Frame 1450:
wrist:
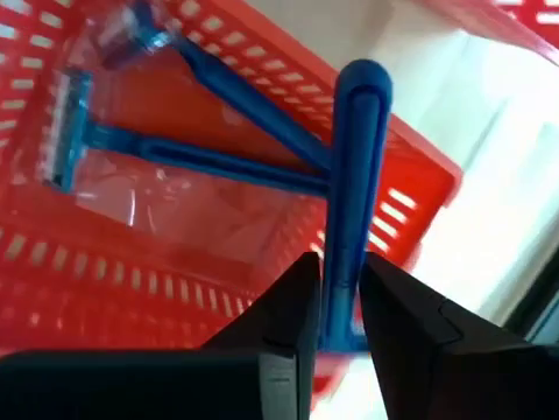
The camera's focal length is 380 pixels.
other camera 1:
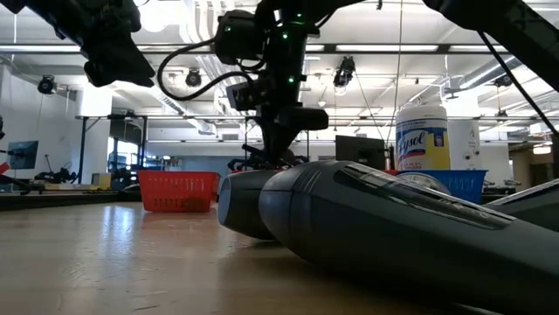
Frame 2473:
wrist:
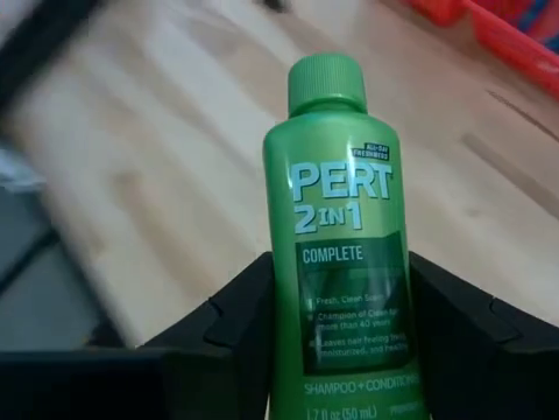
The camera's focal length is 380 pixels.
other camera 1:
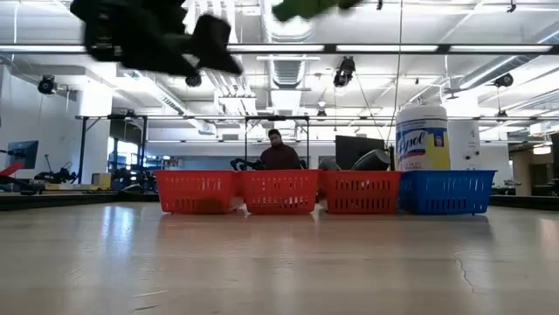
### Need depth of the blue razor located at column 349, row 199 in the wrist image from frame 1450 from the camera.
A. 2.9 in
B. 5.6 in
A

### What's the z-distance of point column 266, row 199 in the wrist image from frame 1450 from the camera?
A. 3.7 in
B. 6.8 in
B

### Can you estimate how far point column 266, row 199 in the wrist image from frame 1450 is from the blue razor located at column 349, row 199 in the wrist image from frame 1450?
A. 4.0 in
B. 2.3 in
A

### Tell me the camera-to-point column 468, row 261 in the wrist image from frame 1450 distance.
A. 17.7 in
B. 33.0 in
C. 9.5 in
C

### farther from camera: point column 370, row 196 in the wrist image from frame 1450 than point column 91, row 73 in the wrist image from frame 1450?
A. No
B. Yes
A

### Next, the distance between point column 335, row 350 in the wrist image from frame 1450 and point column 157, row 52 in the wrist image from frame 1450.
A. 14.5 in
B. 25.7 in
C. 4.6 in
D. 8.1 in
C

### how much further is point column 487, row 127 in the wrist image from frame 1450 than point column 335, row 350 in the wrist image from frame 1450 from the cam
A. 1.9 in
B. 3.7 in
B

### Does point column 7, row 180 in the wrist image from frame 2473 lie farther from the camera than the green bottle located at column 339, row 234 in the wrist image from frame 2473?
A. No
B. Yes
B

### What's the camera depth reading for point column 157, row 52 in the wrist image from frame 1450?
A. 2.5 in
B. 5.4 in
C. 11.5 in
B

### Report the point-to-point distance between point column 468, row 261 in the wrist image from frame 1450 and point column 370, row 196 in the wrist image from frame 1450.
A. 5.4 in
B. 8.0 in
B

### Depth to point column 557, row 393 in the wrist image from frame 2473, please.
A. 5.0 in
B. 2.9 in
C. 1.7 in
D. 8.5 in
C

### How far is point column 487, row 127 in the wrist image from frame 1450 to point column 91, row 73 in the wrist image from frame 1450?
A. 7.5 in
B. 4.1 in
A

